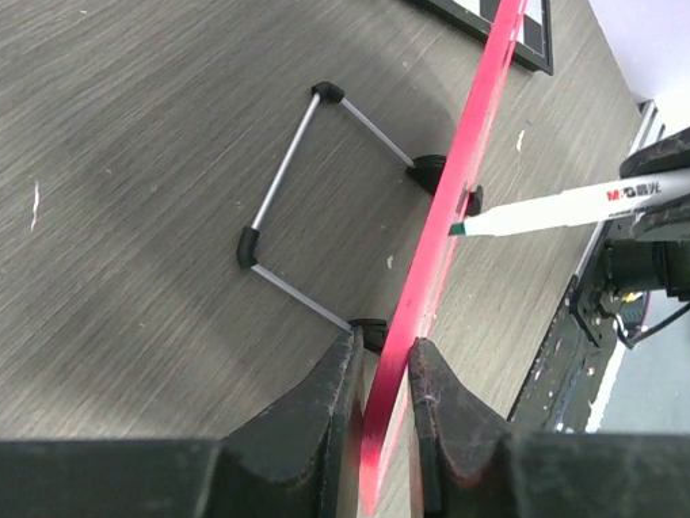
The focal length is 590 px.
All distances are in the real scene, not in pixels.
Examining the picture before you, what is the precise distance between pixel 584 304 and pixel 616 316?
63 millimetres

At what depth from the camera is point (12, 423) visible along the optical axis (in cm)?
28.6

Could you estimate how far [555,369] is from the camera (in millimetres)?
574

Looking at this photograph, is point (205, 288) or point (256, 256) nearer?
point (205, 288)

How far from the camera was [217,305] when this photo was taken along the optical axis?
1.178ft

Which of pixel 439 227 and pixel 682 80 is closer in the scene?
pixel 439 227

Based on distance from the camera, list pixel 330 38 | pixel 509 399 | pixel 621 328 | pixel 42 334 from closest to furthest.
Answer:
pixel 42 334 < pixel 330 38 < pixel 509 399 < pixel 621 328

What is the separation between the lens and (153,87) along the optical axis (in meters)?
0.35

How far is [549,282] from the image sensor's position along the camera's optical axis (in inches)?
23.24

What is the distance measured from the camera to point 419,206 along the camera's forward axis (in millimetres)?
480

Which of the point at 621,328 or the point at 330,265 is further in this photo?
the point at 621,328

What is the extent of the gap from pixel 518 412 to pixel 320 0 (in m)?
0.39

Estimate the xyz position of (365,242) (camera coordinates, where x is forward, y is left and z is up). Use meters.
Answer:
(0.439, -0.016, 0.012)

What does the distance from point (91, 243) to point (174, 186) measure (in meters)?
0.06

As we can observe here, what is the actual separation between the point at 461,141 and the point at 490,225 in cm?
2.4

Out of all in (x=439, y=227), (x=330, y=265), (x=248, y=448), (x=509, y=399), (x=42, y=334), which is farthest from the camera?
(x=509, y=399)

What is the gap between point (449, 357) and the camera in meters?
0.48

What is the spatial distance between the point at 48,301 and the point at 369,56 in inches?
11.69

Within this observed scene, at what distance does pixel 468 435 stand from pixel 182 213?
0.30 metres

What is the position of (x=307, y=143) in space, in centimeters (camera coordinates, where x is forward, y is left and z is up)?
(41.7, 2.6, 8.1)

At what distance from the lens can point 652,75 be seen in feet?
2.62

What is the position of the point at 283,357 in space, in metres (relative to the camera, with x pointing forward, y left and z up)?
(0.382, 0.039, -0.064)

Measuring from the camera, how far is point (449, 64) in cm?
53.1
